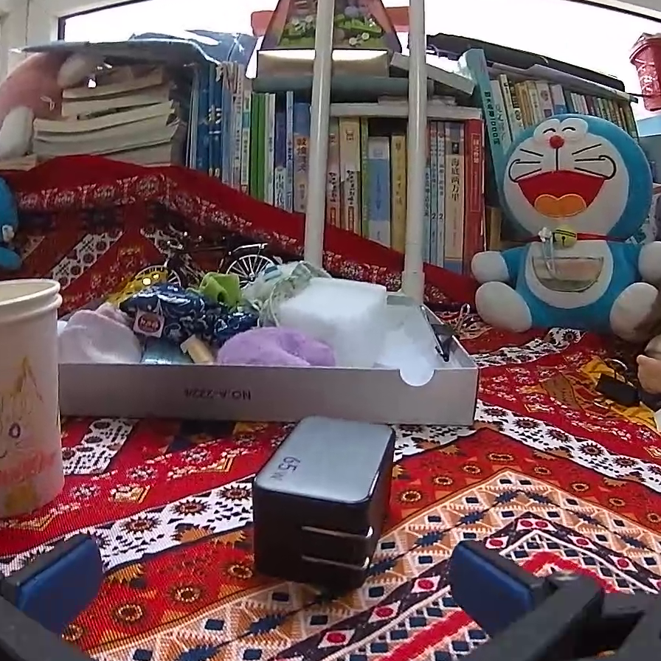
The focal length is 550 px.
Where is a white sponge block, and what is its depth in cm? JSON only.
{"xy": [338, 312], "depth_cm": 35.9}
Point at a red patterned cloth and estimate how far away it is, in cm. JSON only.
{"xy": [572, 479], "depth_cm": 25.1}
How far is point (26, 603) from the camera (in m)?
0.090
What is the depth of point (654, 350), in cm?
37.8
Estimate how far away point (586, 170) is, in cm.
43.5
